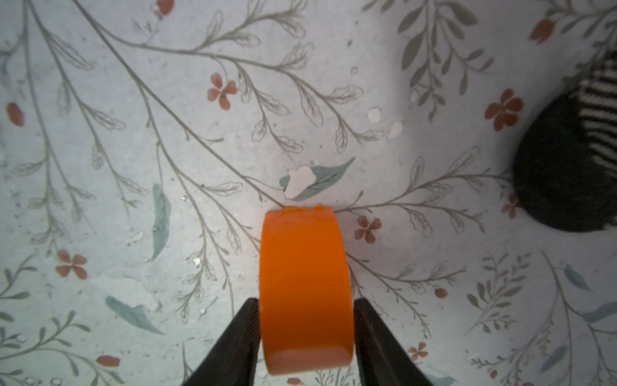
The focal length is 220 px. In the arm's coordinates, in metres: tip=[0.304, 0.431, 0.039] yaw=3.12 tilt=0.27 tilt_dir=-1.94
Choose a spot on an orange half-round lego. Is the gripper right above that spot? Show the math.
Orange half-round lego: pixel (305, 286)
Where the gripper would land: (307, 312)
Gap right in the picture ≈ -0.003 m
Gap up in the picture ≈ 0.024 m
Picture right, in the arm's axes = (cos(yaw), sin(yaw)) = (cos(3.12), sin(3.12)) = (-1.000, 0.022)
Picture up, in the arm's axes = (-sin(yaw), cos(yaw)) = (-0.022, -1.000)
Move = gap right × picture right + gap up × picture up = -0.003 × (-1.000, 0.022) + 0.024 × (-0.022, -1.000) = (0.002, -0.024) m
Target = tip + move = (0.304, 0.431) + (0.002, -0.024) = (0.306, 0.407) m
Distance to move = √(0.002² + (-0.024)²) = 0.024 m
Lined up (within 0.02 m)? 0.024 ≥ 0.02, so no
